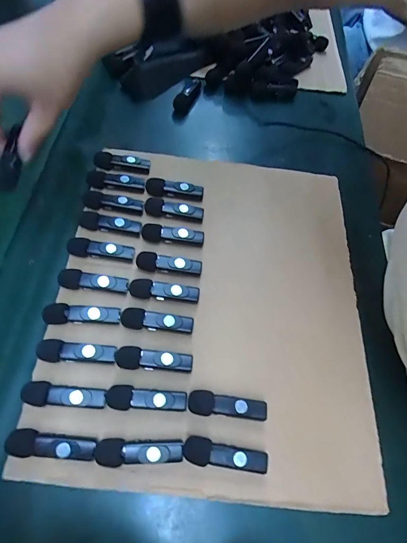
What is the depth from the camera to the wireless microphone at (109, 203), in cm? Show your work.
Edge pixels: (83, 198), (143, 207)
Actual span across the line of sight ≈ 6.6 cm
Apparent span = √((143 - 83)² + (207 - 198)²) = 61 px
Focal length ≈ 330 px
Depth = focal length · actual span / apparent span = 330 · 6.6 / 61 = 35.7 cm
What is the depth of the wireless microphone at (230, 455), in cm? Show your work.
Edge pixels: (182, 447), (267, 468)
Actual span across the line of sight ≈ 6.9 cm
Apparent span = √((267 - 182)² + (468 - 447)²) = 88 px
Depth = focal length · actual span / apparent span = 330 · 6.9 / 88 = 25.9 cm
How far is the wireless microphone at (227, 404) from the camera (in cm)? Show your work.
Edge pixels: (188, 401), (267, 409)
Actual span across the line of sight ≈ 6.7 cm
Apparent span = √((267 - 188)² + (409 - 401)²) = 79 px
Depth = focal length · actual span / apparent span = 330 · 6.7 / 79 = 28.0 cm
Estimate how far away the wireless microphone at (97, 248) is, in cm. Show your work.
Edge pixels: (67, 246), (135, 252)
Actual span across the line of sight ≈ 6.8 cm
Apparent span = √((135 - 67)² + (252 - 246)²) = 68 px
Depth = focal length · actual span / apparent span = 330 · 6.8 / 68 = 33.0 cm
